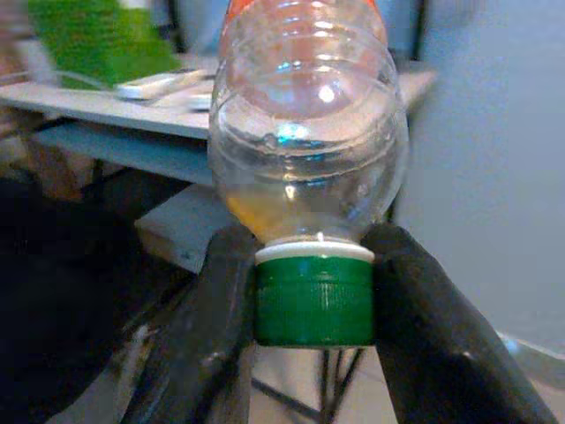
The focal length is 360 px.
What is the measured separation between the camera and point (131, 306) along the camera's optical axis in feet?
1.779

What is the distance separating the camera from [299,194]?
85 mm

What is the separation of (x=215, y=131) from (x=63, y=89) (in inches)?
24.19

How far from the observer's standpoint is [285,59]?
9.3cm

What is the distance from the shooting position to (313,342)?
2.72 inches

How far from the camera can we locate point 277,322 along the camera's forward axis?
7.1cm

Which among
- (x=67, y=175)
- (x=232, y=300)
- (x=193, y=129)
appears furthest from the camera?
(x=67, y=175)

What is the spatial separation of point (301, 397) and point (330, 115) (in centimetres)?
80.8

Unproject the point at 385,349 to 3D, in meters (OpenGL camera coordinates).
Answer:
(0.022, -0.030, -0.075)

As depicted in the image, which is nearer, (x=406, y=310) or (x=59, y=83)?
(x=406, y=310)

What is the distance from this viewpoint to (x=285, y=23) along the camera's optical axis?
9.7 centimetres

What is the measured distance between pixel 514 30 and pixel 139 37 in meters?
0.574

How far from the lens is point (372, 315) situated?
76 mm

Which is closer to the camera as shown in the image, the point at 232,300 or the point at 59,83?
the point at 232,300

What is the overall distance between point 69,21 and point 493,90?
66.7 centimetres

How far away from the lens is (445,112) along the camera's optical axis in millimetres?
644

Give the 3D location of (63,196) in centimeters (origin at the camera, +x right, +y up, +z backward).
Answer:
(-47.1, 2.8, -76.6)

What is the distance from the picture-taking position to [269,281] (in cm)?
7.5

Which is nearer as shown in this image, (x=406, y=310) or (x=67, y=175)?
(x=406, y=310)

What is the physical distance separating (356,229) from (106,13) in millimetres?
559

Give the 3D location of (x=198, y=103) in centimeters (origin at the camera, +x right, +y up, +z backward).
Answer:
(-9.5, 12.0, -40.4)

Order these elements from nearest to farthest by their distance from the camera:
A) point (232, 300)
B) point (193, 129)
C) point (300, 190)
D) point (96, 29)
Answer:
point (232, 300), point (300, 190), point (193, 129), point (96, 29)

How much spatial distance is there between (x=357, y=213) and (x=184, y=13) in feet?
2.999
